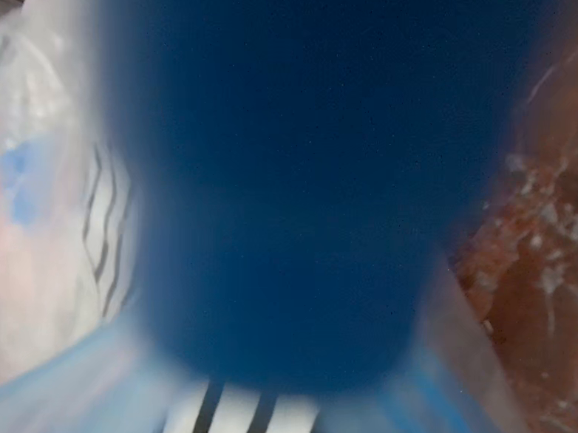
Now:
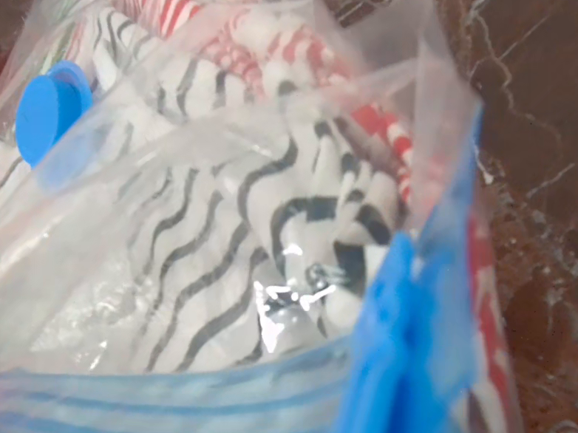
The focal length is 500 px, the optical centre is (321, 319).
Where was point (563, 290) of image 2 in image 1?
[563, 266]
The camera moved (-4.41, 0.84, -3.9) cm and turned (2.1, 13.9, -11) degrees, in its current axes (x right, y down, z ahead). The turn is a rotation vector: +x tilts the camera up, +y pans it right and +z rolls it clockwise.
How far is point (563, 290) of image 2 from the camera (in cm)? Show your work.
Same point in image 1: (563, 266)
Lens distortion: small
With the camera's turn undone = (563, 266) rotated by (-2.1, -13.9, 11) degrees = (430, 320)
Parallax in x = 430 - 563 = -133 px
Pixels from centre = 430 - 321 = 109 px
Depth = (focal length * move right - pixels from centre * move ahead) / parallax = (500 * (-4.41) - 109 * (-3.9)) / (-133) = (-2205 - (-425.1)) / (-133) = -1779.9 / (-133) = 13.4 cm
